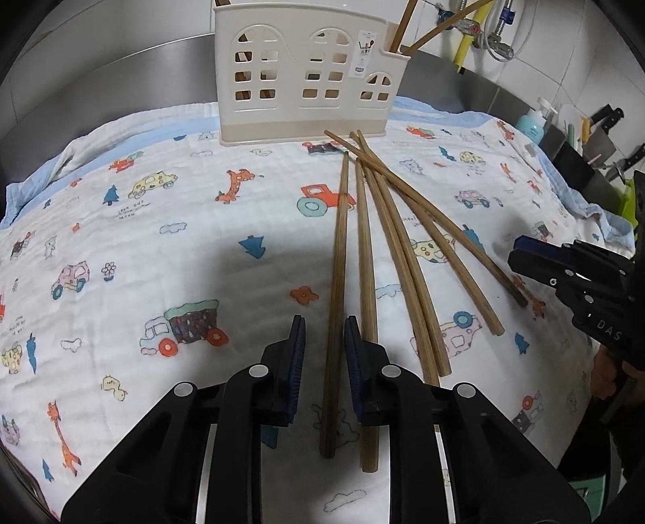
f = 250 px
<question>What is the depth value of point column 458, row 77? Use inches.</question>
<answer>Point column 458, row 77 sits about 13.9 inches away.</answer>
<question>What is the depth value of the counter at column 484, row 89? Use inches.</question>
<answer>The counter at column 484, row 89 sits about 15.4 inches away.</answer>
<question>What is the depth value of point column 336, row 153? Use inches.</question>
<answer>Point column 336, row 153 sits about 8.8 inches away.</answer>
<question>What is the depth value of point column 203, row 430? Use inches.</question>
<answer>Point column 203, row 430 sits about 2.4 inches away.</answer>
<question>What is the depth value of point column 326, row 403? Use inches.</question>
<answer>Point column 326, row 403 sits about 4.2 inches away.</answer>
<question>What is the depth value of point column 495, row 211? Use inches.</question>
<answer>Point column 495, row 211 sits about 8.8 inches away.</answer>
